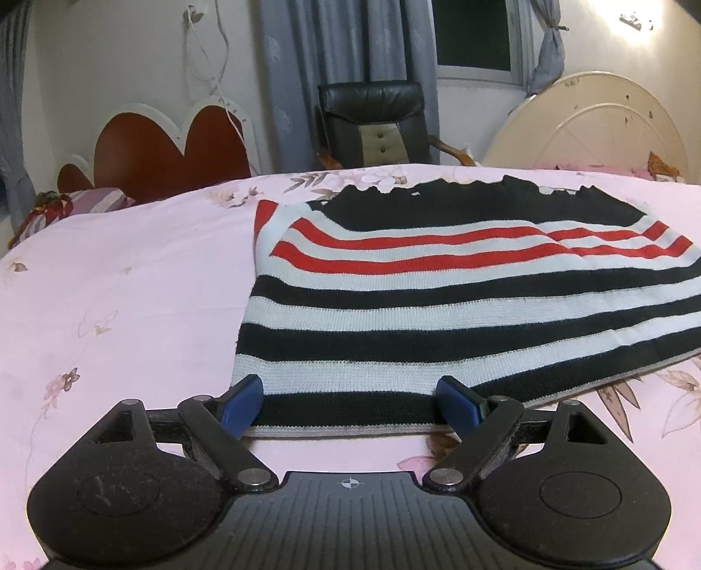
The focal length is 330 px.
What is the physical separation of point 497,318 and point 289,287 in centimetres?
11.8

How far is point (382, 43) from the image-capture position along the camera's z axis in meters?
1.074

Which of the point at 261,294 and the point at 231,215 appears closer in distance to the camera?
the point at 261,294

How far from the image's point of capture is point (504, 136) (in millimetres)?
1386

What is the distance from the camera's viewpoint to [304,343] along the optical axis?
0.155 metres

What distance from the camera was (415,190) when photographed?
0.332m

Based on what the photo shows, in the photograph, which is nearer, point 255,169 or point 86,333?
point 86,333

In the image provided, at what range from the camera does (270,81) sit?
114.4cm

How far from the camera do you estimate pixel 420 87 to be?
1.145 metres

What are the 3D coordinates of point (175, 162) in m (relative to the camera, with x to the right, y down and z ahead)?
(-0.863, -0.689, 1.331)

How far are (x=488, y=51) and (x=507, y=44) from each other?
0.137m

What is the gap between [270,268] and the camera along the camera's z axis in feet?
0.644

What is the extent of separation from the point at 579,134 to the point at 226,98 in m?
1.836

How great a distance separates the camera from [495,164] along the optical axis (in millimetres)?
1483

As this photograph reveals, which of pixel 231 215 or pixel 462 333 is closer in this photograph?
pixel 462 333

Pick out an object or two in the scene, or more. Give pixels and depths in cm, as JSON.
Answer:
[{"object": "red heart-shaped headboard", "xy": [166, 148], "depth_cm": 128.9}, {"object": "striped pillow", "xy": [96, 199], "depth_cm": 106.9}, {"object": "cream round tabletop", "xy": [591, 127], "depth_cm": 126.0}, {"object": "pink floral bedsheet", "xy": [109, 307], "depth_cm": 21.6}, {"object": "black leather armchair", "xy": [373, 122], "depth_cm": 116.6}, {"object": "knitted sweater", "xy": [438, 307], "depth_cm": 17.6}]

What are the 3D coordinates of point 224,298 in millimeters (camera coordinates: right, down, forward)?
(-84, -3, 207)

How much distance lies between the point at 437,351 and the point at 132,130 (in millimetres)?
1791
